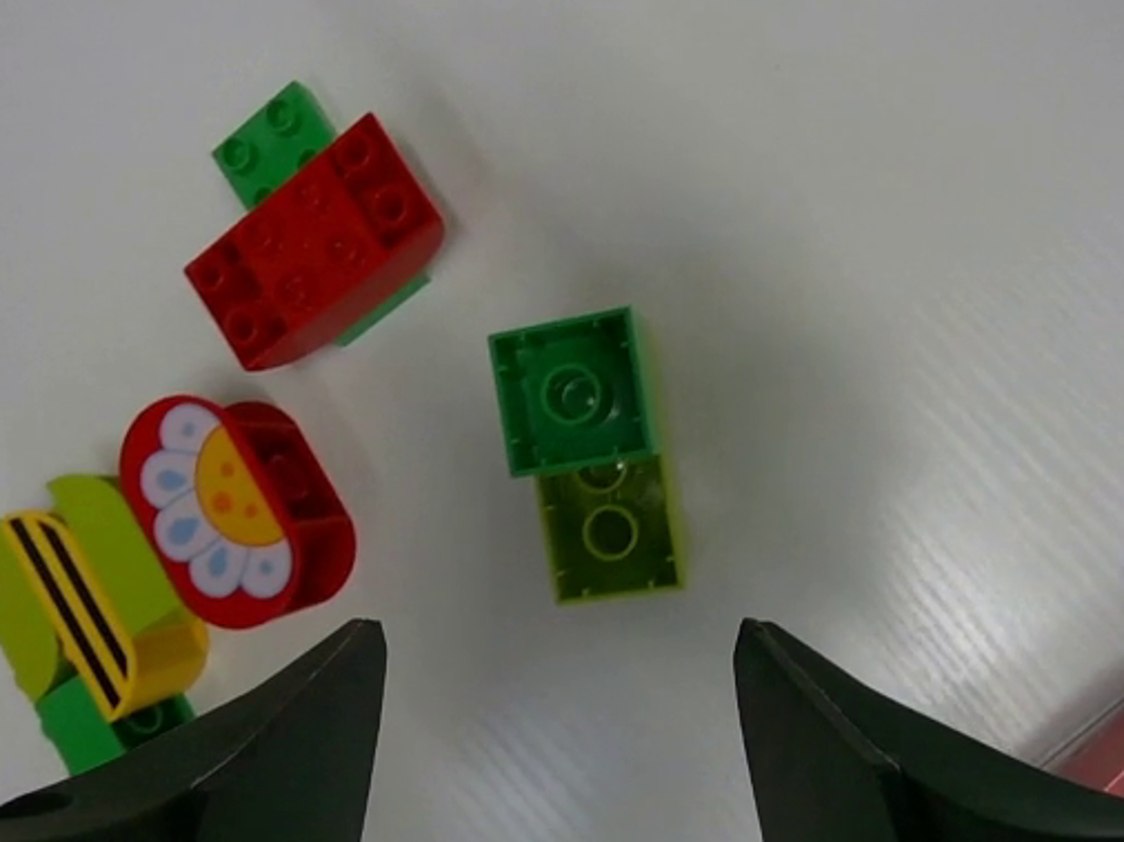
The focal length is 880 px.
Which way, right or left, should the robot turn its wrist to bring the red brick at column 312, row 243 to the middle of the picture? left
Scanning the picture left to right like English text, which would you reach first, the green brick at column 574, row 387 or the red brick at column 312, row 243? the red brick
